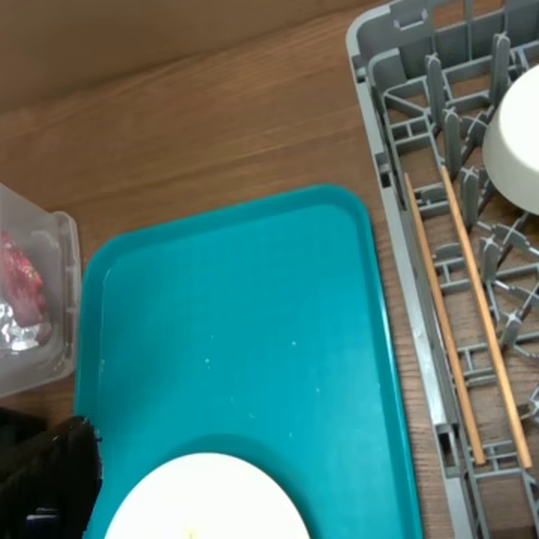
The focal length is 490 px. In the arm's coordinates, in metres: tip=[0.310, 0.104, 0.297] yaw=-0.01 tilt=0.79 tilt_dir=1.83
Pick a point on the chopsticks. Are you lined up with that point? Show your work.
Chopsticks: pixel (484, 313)
Going straight down, the gripper lands at: (429, 435)
Offset right in the image ≈ 0.047 m
Offset up in the image ≈ 0.087 m
Image right, in the arm's axes = (cos(yaw), sin(yaw)) = (cos(-0.01), sin(-0.01)) = (1.000, -0.010)
Image up, in the arm's axes = (-sin(yaw), cos(yaw)) = (0.010, 1.000)
Move = offset right × image right + offset up × image up = 0.047 × (1.000, -0.010) + 0.087 × (0.010, 1.000) = (0.048, 0.087) m
Target = tip + move = (0.310, 0.104) + (0.048, 0.087) = (0.358, 0.191) m
Distance to move = √(0.048² + 0.087²) = 0.099 m
Lined up (within 0.02 m)? 0.099 ≥ 0.02, so no
